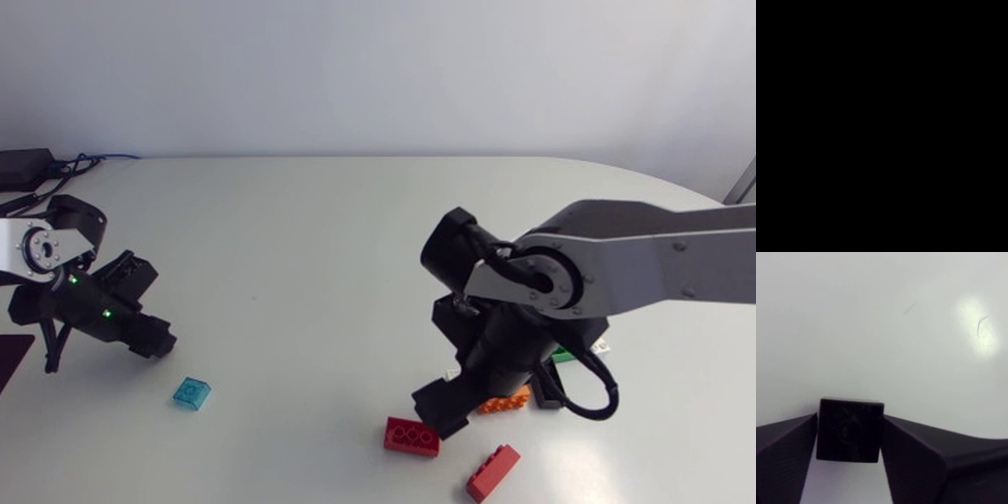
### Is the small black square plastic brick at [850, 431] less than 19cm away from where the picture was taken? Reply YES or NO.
YES

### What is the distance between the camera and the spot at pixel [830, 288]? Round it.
I'd say 13cm.

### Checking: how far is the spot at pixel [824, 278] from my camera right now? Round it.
It's roughly 13cm from the lens.

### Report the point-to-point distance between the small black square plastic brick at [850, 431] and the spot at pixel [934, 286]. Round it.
It's about 12cm.

